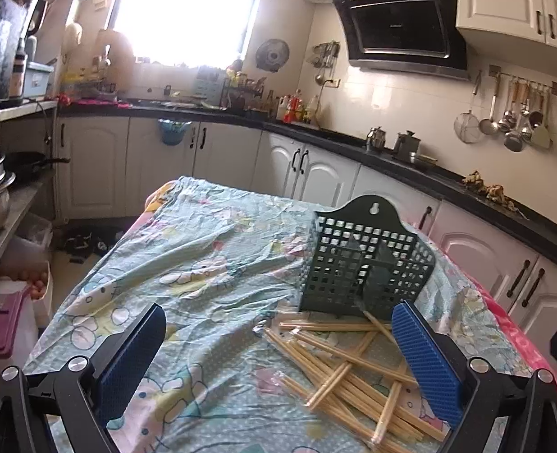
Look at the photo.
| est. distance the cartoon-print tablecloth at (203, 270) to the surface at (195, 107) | 148cm |
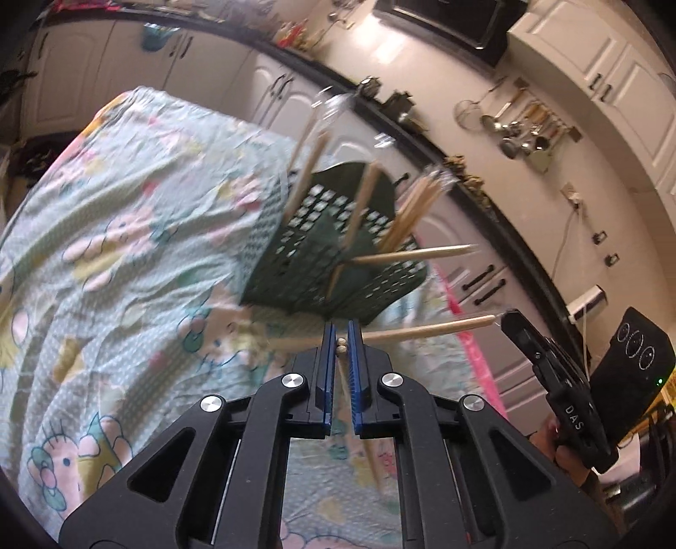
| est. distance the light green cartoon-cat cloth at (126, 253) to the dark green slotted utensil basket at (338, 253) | 21cm |
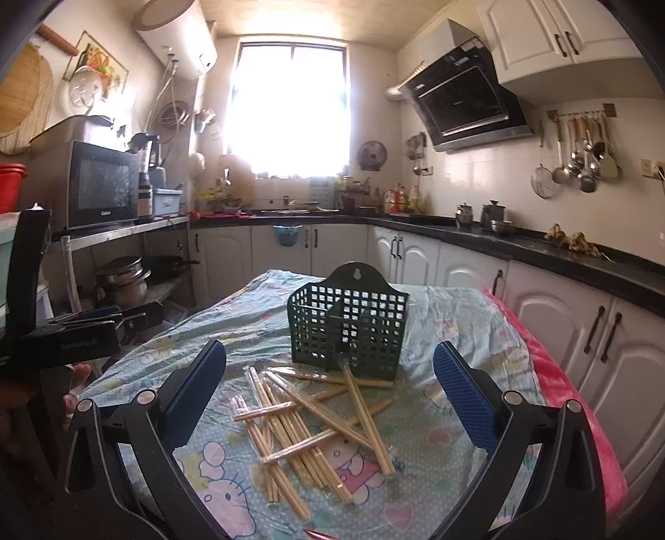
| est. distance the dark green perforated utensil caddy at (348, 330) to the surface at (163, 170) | 166cm |
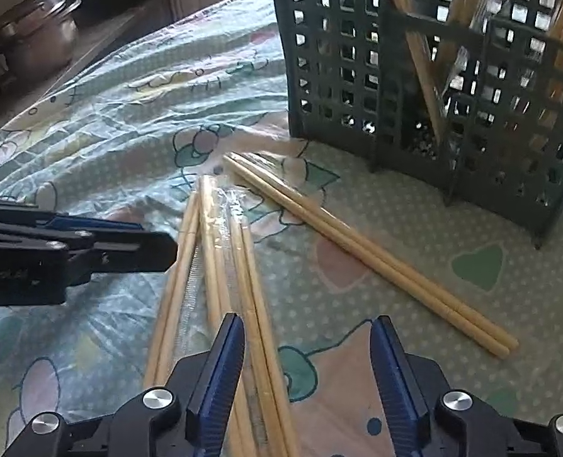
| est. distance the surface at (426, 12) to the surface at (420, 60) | 5cm |
